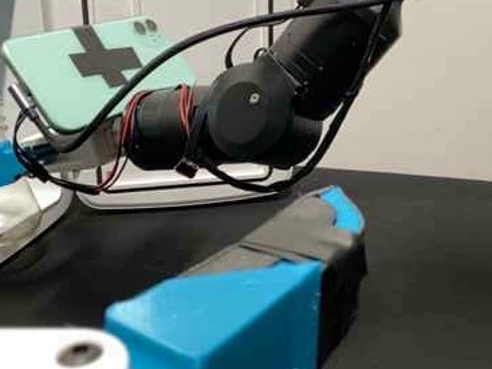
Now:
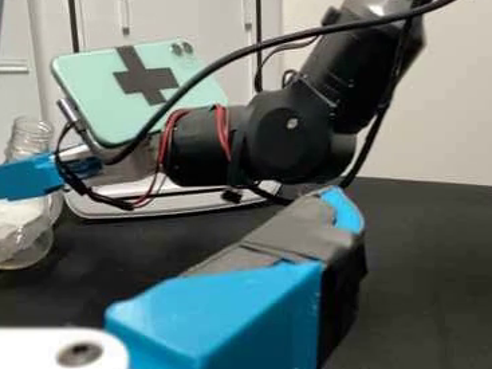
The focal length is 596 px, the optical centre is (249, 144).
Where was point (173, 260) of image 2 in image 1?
[182, 252]
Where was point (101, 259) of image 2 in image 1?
[110, 250]
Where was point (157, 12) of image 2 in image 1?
[169, 3]
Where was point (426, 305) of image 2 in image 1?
[436, 300]
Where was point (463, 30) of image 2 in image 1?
[476, 24]
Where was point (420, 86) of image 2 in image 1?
[431, 81]
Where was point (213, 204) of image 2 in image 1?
[222, 197]
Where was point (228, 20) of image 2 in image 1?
[240, 12]
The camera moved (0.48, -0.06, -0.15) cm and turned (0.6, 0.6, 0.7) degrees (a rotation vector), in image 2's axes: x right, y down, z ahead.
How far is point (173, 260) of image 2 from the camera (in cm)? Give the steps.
Same point in image 1: (182, 252)
Lens distortion: small
Corrected for the turn = (182, 252) rotated by (-0.6, -0.6, -0.7) degrees = (177, 259)
Disparity in x = 177 - 173 = 4 px, too small to triangulate
Estimated depth ≈ 61.8 cm
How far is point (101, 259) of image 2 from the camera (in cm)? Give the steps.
Same point in image 1: (110, 250)
Lens distortion: small
Corrected for the turn = (110, 250) rotated by (-0.6, -0.6, -0.7) degrees = (104, 258)
Disparity in x = 104 - 101 = 3 px, too small to triangulate
Estimated depth ≈ 62.1 cm
